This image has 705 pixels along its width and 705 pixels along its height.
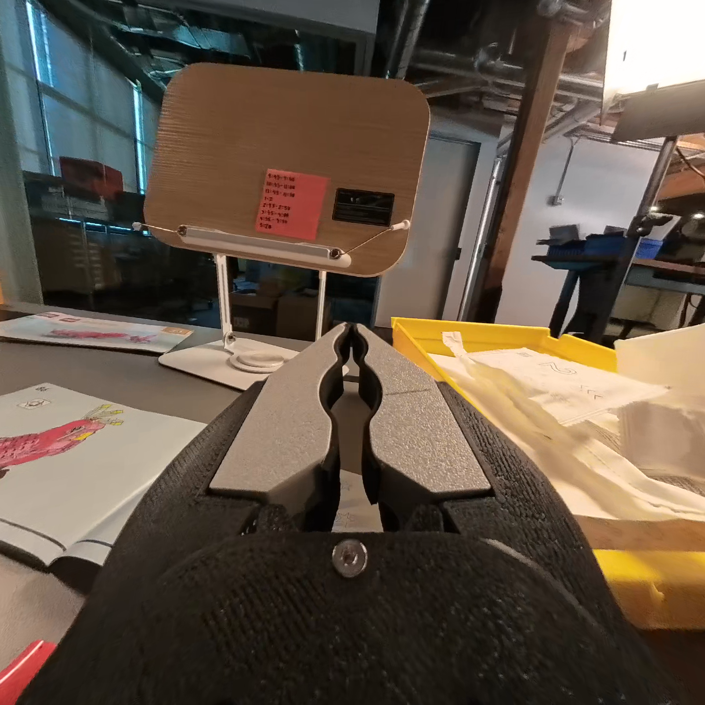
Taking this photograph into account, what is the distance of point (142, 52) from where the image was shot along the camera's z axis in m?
3.218

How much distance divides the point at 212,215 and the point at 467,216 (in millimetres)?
4105

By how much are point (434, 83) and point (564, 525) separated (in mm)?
3990

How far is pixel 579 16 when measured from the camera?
6.482 feet

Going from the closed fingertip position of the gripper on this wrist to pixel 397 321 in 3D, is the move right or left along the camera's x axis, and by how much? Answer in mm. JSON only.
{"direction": "right", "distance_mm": 57}

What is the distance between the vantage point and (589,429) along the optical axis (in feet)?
0.602

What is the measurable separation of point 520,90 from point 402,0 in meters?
1.243

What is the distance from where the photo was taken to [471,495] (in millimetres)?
64

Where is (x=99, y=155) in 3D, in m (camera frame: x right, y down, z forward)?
(-3.211, -2.502, 3.756)

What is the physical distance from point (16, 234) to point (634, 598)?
13.445 ft

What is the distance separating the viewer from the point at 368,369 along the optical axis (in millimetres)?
103

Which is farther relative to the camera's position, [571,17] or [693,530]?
[571,17]

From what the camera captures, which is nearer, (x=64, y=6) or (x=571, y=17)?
(x=571, y=17)

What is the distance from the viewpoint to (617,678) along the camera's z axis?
39 mm

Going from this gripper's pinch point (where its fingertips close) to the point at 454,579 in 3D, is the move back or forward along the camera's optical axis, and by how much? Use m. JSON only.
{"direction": "back", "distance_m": 0.106}

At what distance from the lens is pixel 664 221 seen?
547mm

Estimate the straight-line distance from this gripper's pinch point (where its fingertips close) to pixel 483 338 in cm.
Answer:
29.1

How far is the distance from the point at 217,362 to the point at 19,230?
3.694m

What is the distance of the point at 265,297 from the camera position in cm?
295.7

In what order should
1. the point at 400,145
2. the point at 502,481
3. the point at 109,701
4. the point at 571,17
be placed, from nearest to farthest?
the point at 109,701 < the point at 502,481 < the point at 400,145 < the point at 571,17

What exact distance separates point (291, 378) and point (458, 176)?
4455 mm

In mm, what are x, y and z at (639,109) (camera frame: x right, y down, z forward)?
(520, -440, 536)

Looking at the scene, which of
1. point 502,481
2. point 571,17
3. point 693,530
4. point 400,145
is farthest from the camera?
point 571,17

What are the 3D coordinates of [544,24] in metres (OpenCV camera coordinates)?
(1.427, -2.437, 2.200)

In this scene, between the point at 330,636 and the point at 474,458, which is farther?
the point at 474,458

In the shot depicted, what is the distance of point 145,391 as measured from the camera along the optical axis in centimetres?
31.1

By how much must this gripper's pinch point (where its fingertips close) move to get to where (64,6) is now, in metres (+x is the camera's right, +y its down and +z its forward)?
(-2.761, -3.308, 2.682)
